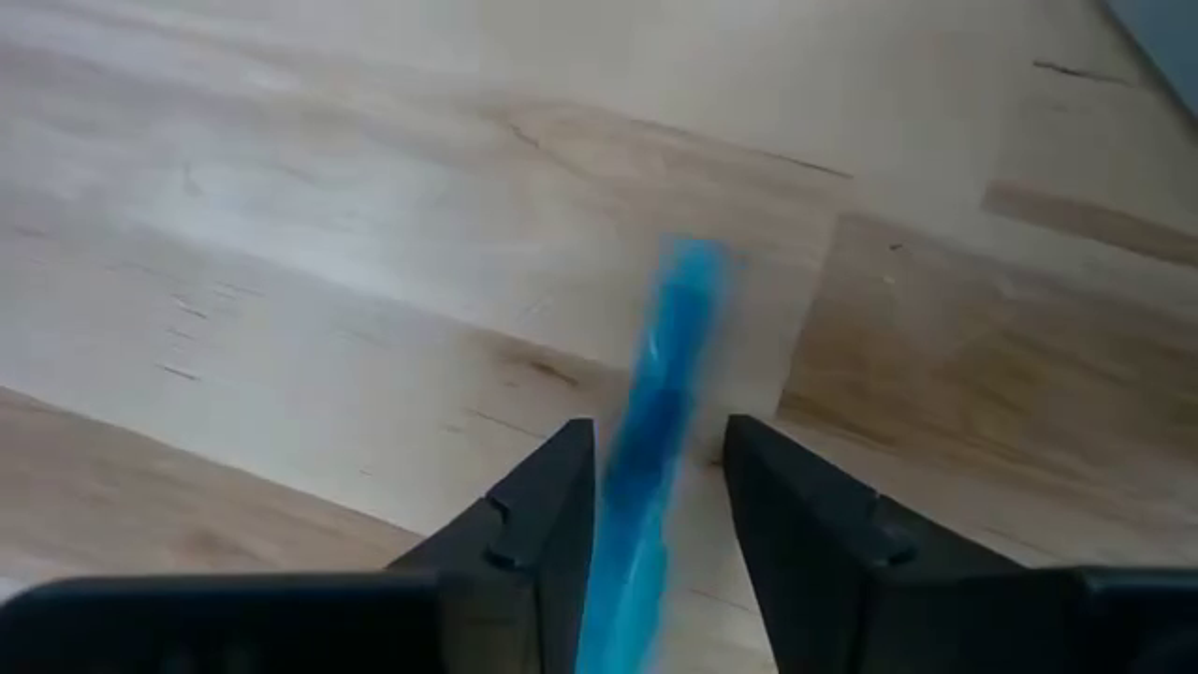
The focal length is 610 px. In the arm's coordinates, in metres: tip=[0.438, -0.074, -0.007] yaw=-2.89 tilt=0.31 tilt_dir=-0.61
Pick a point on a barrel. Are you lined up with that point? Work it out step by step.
Barrel: pixel (646, 440)
Going straight down, the gripper lands at: (667, 442)
Error right in the image ≈ -0.004 m
Error up in the image ≈ 0.001 m
Image right, in the arm's axes = (cos(yaw), sin(yaw)) = (cos(-2.89), sin(-2.89)) = (-0.969, -0.249)
Image up, in the arm's axes = (-sin(yaw), cos(yaw)) = (0.249, -0.969)
Move = error right × image right + error up × image up = -0.004 × (-0.969, -0.249) + 0.001 × (0.249, -0.969) = (0.004, 0.000) m
Goal = tip + move = (0.438, -0.074) + (0.004, 0.000) = (0.442, -0.074) m
Distance to move = √(0.004² + 0.000²) = 0.004 m
Lined up (within 0.02 m)? 0.004 < 0.02, so yes
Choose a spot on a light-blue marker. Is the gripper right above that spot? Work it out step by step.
Light-blue marker: pixel (680, 321)
Going straight down, the gripper lands at: (667, 442)
Error right in the image ≈ 0.002 m
Error up in the image ≈ 0.022 m
Image right, in the arm's axes = (cos(yaw), sin(yaw)) = (cos(-2.89), sin(-2.89)) = (-0.969, -0.249)
Image up, in the arm's axes = (-sin(yaw), cos(yaw)) = (0.249, -0.969)
Move = error right × image right + error up × image up = 0.002 × (-0.969, -0.249) + 0.022 × (0.249, -0.969) = (0.004, -0.022) m
Goal = tip + move = (0.438, -0.074) + (0.004, -0.022) = (0.442, -0.096) m
Distance to move = √(0.004² + (-0.022)²) = 0.022 m
Lined up (within 0.02 m)? 0.022 ≥ 0.02, so no
